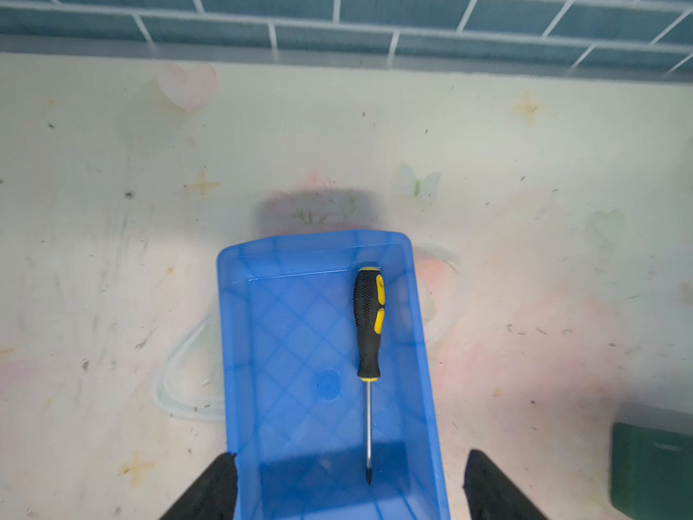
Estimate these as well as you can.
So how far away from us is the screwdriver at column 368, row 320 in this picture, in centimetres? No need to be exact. 24
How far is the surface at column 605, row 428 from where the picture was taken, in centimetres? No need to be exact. 26
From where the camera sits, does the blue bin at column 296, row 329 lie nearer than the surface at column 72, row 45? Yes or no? Yes.
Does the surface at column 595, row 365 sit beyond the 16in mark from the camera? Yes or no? No.
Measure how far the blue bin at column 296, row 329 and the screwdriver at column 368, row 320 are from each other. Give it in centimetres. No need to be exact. 6
